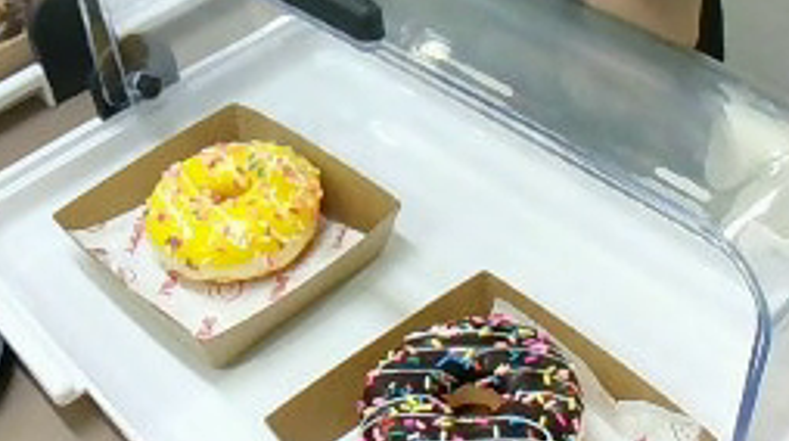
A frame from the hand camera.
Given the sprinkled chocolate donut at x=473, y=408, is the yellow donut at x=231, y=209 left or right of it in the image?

Left

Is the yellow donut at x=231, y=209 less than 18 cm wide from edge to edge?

Yes

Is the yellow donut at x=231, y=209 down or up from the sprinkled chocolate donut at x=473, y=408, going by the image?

Up

